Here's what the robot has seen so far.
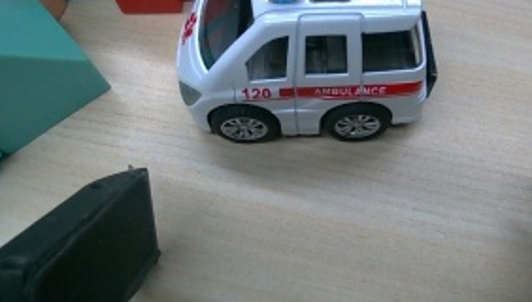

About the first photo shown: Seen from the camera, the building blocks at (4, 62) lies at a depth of 9.9cm.
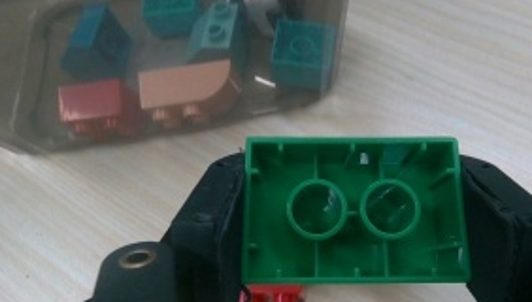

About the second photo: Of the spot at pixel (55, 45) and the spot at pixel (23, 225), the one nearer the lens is the spot at pixel (55, 45).
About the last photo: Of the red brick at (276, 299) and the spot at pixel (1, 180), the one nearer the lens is the red brick at (276, 299).
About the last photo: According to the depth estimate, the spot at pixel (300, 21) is 16.6cm from the camera.
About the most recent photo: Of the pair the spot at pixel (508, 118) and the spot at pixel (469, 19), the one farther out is the spot at pixel (469, 19).
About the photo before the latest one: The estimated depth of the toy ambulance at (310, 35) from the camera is 8.0cm.
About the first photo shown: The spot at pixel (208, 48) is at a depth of 9.4cm.
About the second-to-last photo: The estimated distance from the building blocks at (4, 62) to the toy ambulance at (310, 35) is 6.9cm.
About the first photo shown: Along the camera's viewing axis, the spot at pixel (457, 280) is 8.9cm out.
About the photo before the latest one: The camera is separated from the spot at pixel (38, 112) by 11.3cm.
